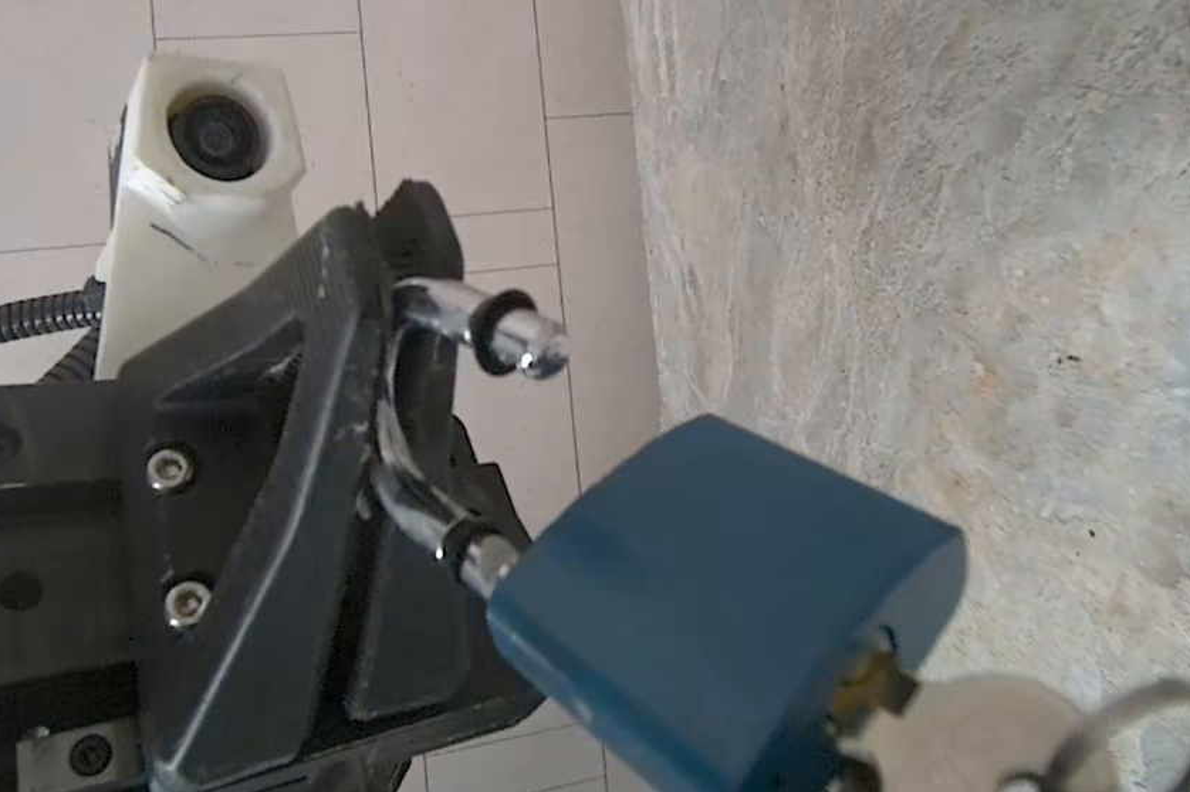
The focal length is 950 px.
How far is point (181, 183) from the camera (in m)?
0.200
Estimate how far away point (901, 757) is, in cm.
8.2
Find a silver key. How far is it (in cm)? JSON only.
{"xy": [984, 733], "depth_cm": 8.1}
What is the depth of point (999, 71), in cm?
29.3
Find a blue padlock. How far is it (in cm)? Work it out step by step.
Position in the image: (729, 568)
Edges: (608, 745), (845, 477)
Apparent size = sqrt((845 - 608)^2 + (745 - 477)^2) = 358 px
Actual size ≈ 3.5 cm
Depth = focal length * actual size / apparent size = 950 * 3.5 / 358 = 9.3 cm
